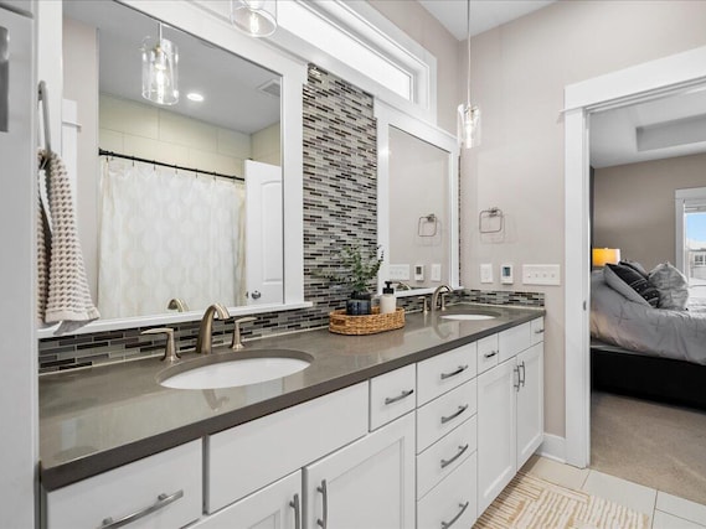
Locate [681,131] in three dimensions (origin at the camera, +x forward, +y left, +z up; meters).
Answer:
(4.50, -3.80, 1.54)

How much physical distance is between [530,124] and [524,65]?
0.39 metres

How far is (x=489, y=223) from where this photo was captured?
2607 millimetres

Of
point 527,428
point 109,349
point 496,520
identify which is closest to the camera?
point 109,349

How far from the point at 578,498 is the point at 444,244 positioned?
1529 millimetres

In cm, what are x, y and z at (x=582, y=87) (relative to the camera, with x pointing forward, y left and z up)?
(222, -131, 102)

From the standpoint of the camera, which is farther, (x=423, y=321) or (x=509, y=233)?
(x=509, y=233)

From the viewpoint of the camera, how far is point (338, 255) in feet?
6.01

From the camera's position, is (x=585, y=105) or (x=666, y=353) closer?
(x=585, y=105)

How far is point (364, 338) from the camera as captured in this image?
152 cm

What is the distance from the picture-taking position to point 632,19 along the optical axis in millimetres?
2096

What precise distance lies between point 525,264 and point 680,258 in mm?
4274

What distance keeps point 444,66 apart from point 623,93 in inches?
42.1

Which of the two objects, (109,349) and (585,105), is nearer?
(109,349)

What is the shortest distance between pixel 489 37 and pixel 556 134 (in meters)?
0.87

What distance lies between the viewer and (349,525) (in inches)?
40.1

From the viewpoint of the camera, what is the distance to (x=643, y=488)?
197 centimetres

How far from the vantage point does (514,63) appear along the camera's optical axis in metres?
2.50

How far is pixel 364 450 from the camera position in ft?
3.45

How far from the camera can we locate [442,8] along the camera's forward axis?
242cm

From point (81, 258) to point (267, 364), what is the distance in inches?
28.7

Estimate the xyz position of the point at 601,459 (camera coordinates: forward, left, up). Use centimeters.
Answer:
(227, -145, -114)

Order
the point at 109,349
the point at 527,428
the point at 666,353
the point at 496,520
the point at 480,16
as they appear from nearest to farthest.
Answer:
1. the point at 109,349
2. the point at 496,520
3. the point at 527,428
4. the point at 480,16
5. the point at 666,353
